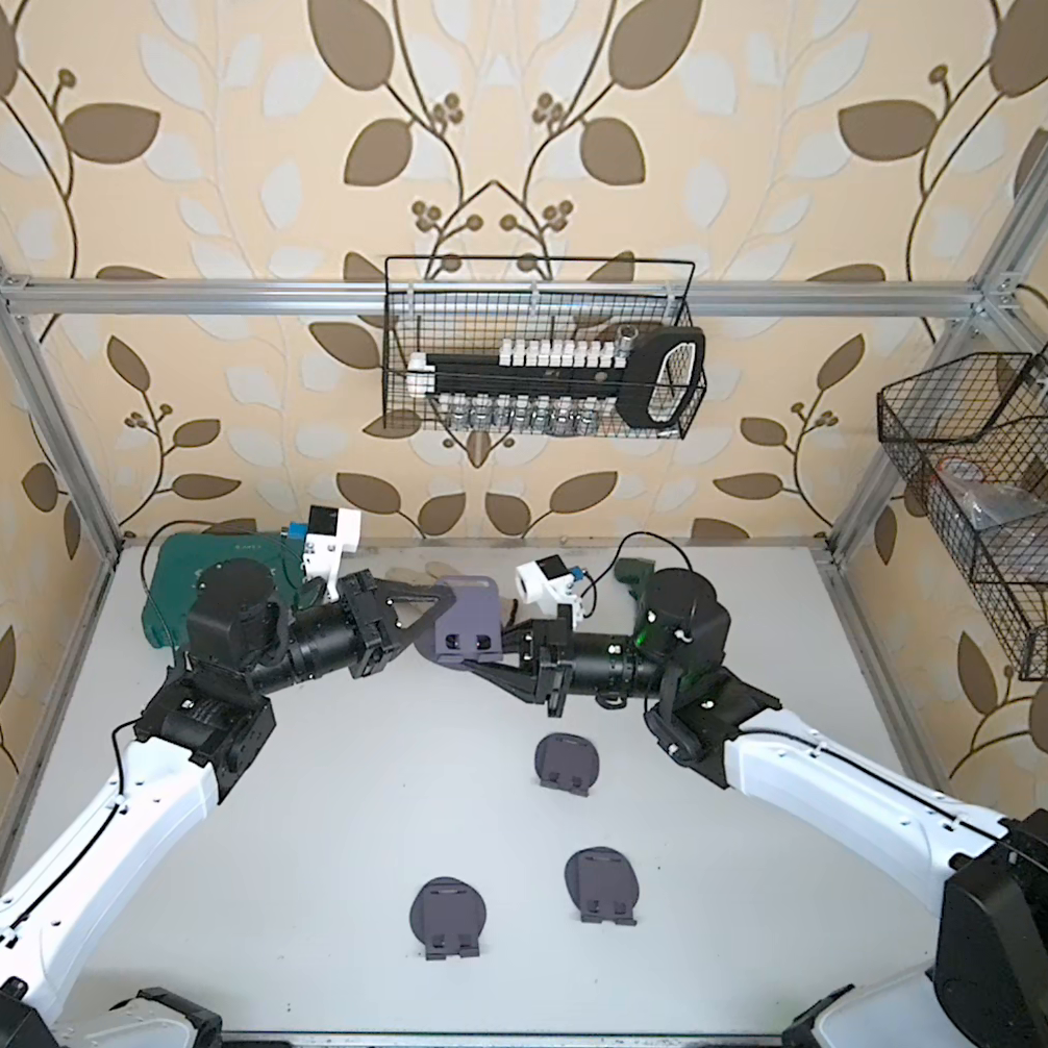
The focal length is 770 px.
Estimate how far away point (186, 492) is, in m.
1.191
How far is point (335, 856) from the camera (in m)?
1.290
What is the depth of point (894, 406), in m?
0.864
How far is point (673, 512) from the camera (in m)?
1.210
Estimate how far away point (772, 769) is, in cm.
56.4
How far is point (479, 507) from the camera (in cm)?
121.5
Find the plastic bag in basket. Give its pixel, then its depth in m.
(1023, 535), 0.713 m
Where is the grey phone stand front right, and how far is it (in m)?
(600, 881), 0.880 m
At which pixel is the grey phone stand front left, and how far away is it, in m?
(447, 916), 0.855 m
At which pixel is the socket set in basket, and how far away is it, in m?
(649, 376), 0.847 m
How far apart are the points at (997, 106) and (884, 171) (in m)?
0.107
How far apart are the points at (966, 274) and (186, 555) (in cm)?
108.4
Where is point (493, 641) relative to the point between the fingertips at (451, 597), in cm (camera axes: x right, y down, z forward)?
3.7, 3.9, -0.3
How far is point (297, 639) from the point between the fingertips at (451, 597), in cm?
14.7
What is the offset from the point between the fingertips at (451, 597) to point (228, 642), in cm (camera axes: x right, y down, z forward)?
-16.1, 3.5, -14.2
